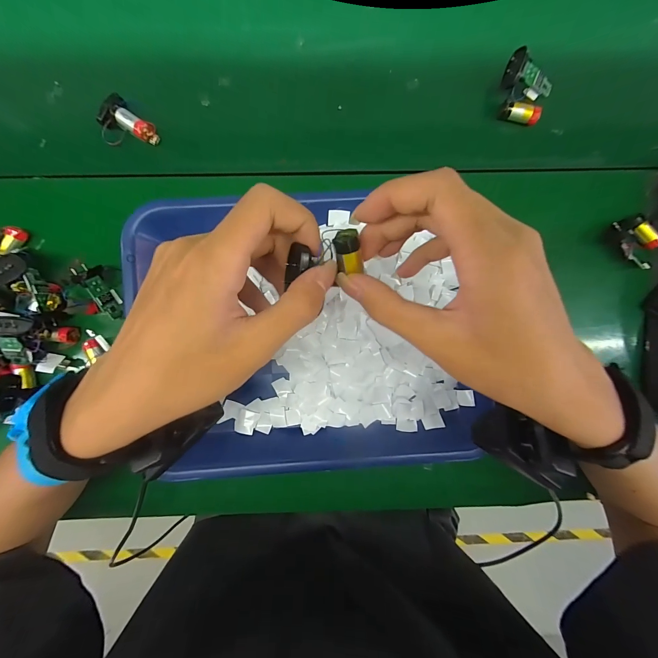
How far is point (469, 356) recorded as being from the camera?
14.3cm

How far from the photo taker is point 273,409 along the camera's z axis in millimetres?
302

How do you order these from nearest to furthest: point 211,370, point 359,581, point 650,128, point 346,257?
point 211,370
point 346,257
point 359,581
point 650,128

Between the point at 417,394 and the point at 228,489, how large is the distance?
0.726 ft

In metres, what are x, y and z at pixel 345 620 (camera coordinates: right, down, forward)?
(0.012, 0.214, 0.226)

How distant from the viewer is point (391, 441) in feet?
0.958

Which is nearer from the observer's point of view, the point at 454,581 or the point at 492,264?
the point at 492,264

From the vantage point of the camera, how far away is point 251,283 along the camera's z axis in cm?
19.8

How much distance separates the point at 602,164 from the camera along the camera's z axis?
309mm

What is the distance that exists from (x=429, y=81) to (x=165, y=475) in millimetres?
462

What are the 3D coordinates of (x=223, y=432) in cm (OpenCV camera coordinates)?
(-10.2, 10.0, 29.7)

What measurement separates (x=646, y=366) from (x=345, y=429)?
0.320 meters

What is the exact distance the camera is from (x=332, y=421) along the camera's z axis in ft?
0.985

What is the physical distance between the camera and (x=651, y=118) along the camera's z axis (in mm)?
309

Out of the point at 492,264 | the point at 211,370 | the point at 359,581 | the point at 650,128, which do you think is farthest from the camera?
the point at 650,128

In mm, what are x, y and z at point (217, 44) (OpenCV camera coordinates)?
(-115, -294, 307)

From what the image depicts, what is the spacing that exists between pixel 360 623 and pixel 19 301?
39.8 centimetres

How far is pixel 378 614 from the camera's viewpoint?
0.231 metres

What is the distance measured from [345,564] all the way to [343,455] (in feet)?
0.291

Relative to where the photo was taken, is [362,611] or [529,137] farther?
[529,137]

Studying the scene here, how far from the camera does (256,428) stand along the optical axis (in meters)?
0.301

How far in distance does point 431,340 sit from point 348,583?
0.233 meters

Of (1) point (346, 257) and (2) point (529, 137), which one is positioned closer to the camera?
(1) point (346, 257)
